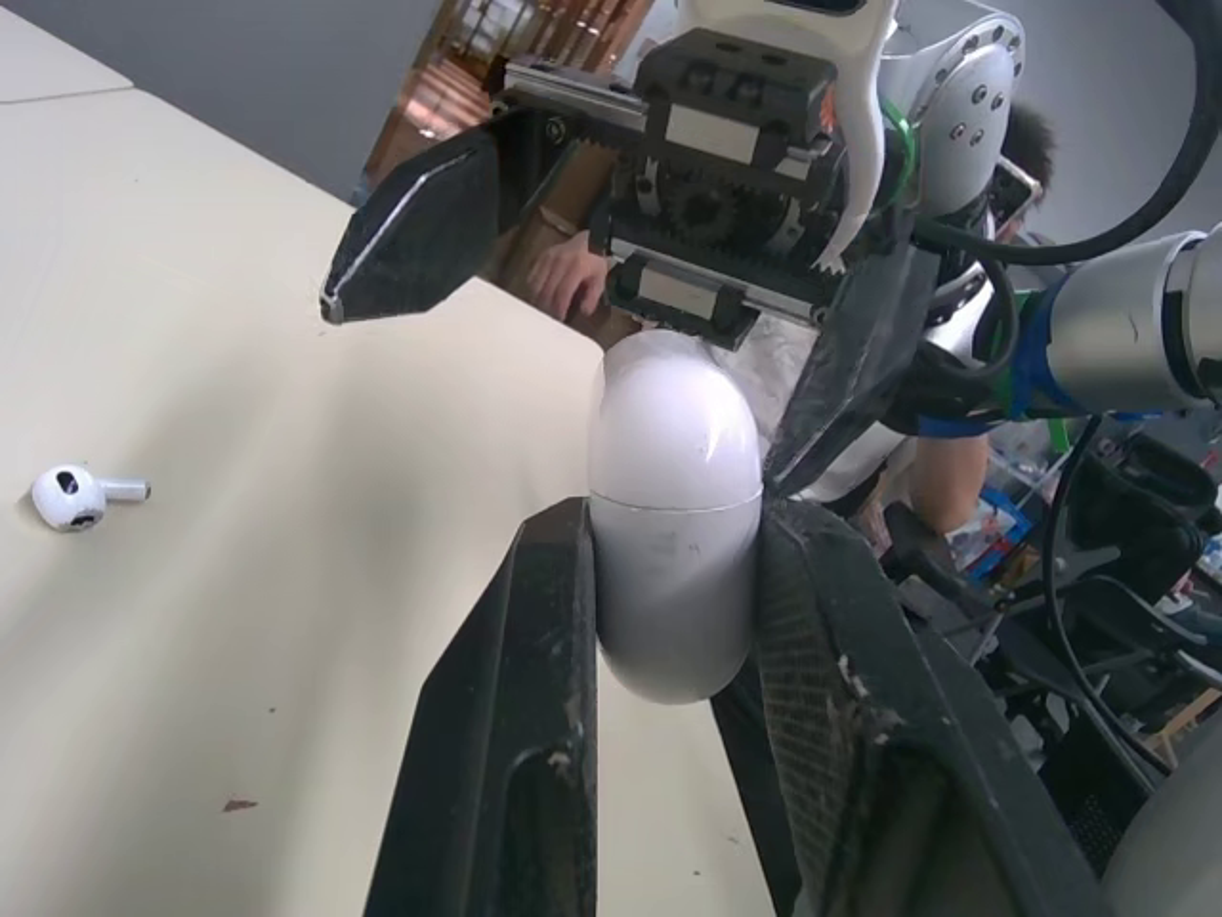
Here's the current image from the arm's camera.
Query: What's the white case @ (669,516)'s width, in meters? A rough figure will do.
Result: Roughly 0.02 meters.
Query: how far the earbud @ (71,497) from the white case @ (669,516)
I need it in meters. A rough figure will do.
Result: Roughly 0.20 meters.
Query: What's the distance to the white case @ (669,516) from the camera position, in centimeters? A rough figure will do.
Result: Roughly 8 centimeters.
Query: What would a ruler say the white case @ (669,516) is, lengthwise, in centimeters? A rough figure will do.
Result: Roughly 4 centimeters.
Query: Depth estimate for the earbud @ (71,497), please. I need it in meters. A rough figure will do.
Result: Roughly 0.21 meters.
